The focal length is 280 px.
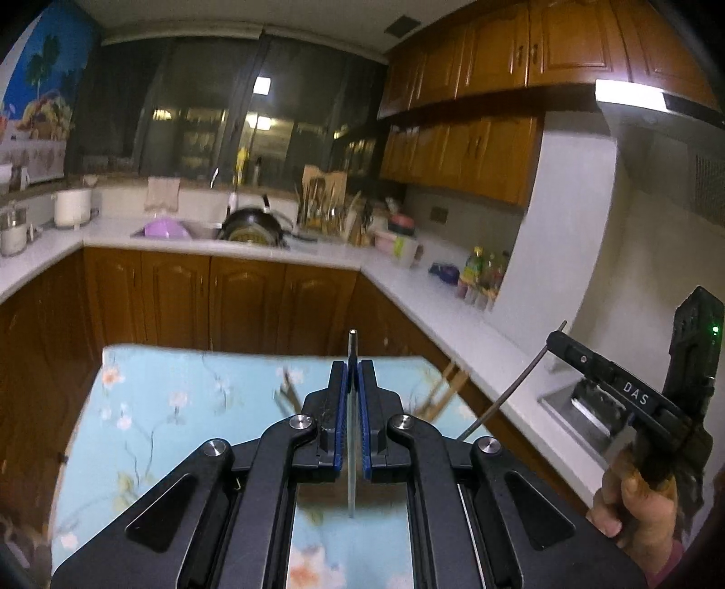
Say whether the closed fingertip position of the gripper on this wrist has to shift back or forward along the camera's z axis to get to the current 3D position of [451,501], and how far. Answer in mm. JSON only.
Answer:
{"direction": "back", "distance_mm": 89}

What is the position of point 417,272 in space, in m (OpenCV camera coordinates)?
(0.371, -0.140, 1.486)

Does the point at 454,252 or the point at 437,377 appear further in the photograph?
the point at 454,252

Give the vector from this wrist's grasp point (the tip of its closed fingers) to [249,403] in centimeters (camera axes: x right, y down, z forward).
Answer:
(-17.9, 15.6, 32.9)

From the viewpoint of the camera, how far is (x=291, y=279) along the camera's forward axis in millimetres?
1285

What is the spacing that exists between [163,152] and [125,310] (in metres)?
1.068

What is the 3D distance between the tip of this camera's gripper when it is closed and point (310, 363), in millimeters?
507

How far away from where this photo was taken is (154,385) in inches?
16.25

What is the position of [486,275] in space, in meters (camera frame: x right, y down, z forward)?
(0.658, -0.108, 1.222)

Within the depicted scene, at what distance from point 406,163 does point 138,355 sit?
5.289 ft

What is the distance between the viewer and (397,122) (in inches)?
61.36

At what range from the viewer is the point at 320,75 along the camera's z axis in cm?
147.9

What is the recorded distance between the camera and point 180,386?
43.8cm

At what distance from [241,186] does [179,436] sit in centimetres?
148.6

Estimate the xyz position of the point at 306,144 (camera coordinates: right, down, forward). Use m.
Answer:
(-0.285, -1.029, 1.662)

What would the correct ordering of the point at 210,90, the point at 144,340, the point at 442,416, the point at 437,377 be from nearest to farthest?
the point at 442,416 → the point at 437,377 → the point at 144,340 → the point at 210,90

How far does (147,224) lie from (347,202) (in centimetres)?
116.7

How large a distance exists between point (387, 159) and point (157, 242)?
1483 mm

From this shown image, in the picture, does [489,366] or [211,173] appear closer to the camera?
[489,366]

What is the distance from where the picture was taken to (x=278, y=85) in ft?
4.705

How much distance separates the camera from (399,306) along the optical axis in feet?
3.296

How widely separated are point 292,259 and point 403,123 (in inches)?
45.67

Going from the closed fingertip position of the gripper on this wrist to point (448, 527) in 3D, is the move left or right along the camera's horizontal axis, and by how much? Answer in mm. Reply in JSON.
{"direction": "right", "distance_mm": 19}

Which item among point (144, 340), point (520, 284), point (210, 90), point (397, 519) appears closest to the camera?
point (397, 519)

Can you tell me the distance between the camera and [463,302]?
1149mm

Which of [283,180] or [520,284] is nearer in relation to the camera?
[520,284]

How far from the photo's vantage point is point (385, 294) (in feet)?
3.675
